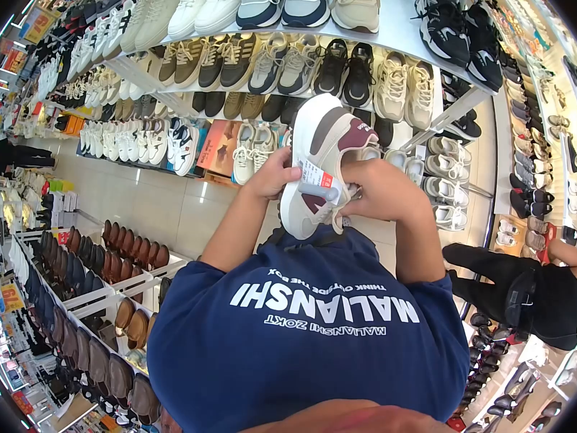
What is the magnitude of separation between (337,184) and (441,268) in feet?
0.815

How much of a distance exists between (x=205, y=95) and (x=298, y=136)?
1011 millimetres

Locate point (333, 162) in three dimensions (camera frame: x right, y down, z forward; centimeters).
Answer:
(5.9, -7.0, 27.8)

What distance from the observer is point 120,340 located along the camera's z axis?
0.811 meters

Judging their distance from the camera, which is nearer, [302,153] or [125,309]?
[302,153]

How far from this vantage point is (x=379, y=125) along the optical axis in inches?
36.29

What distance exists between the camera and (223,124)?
44.56 inches

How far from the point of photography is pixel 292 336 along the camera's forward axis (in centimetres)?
19.8

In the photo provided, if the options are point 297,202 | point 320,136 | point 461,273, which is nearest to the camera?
point 320,136

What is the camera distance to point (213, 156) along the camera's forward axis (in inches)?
44.81

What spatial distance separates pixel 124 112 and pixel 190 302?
61.82 inches

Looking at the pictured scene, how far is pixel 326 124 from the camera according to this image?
270 mm

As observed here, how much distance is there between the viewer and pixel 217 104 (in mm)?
1046

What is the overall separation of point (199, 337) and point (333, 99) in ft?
1.140

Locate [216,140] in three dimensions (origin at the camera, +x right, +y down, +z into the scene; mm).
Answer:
(-399, -419, 1135)

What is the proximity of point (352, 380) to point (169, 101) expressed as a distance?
50.05 inches

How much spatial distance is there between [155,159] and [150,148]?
0.072 metres

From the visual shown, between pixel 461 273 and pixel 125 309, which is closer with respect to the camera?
pixel 125 309

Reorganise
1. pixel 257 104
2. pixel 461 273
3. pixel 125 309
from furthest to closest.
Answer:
pixel 461 273
pixel 257 104
pixel 125 309

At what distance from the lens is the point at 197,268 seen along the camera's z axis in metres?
0.387

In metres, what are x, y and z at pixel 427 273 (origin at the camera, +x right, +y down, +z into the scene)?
(0.236, 0.098, 0.315)

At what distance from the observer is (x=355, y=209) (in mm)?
310

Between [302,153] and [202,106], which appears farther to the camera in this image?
[202,106]
